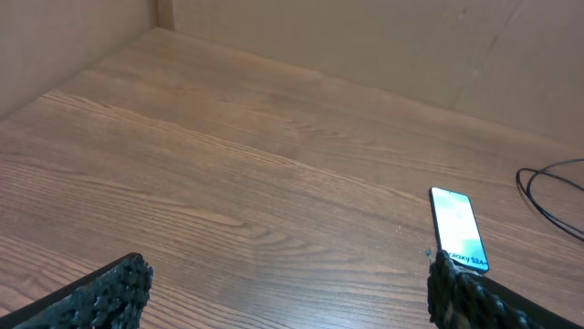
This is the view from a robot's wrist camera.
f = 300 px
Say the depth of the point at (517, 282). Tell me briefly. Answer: The distance between the lens and the point at (517, 282) is 46.0 cm.
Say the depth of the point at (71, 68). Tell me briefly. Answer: The distance between the lens and the point at (71, 68) is 63.1 cm.
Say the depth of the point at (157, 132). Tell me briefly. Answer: The distance between the lens and the point at (157, 132) is 55.4 cm.
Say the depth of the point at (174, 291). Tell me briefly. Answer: The distance between the lens and the point at (174, 291) is 36.4 cm.
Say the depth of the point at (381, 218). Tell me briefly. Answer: The distance between the lens and the point at (381, 218) is 50.3 cm.
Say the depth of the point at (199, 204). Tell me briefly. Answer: The distance between the lens and the point at (199, 204) is 46.0 cm.
